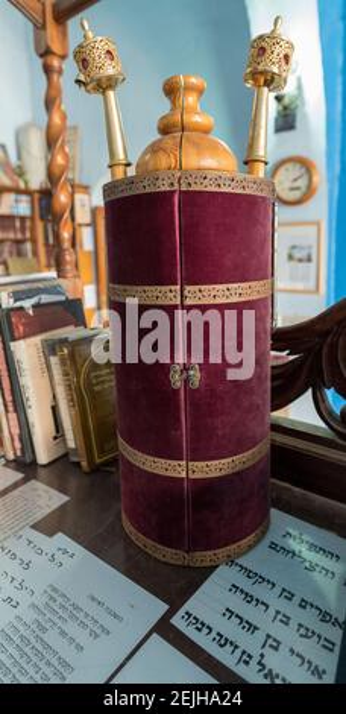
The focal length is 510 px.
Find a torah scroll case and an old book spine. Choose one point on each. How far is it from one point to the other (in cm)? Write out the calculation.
Torah scroll case: pixel (179, 274), depth ≈ 64.9 cm
Old book spine: pixel (38, 400), depth ≈ 101.4 cm
Gap across the image ≈ 33.6 cm
Depth gap = 101.4 - 64.9 = 36.5 cm
Total distance = √(gap across the image² + depth gap²) = √(33.6² + 36.5²) = 49.6 cm
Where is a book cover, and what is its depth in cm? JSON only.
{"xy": [90, 401], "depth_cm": 97.9}
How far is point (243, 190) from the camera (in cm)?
64.5
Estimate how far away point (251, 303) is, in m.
0.689
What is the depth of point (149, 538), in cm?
77.0
